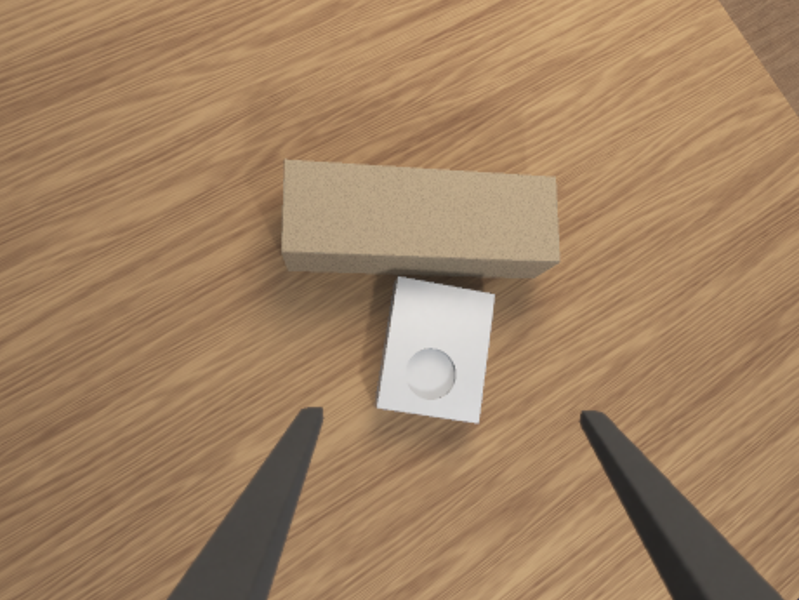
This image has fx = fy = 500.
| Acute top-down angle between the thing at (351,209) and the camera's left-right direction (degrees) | 0 |
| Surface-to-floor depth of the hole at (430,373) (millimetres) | 8 |
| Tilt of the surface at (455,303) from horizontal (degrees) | 0 |
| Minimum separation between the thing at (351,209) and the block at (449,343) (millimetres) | 8 |
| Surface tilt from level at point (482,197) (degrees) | 0 |
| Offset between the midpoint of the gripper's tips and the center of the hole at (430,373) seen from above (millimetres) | 56 |
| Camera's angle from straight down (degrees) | 13 |
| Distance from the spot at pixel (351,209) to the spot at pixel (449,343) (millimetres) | 138 |
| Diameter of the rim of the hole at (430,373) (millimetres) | 44 |
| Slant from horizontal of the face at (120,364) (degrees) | 0 |
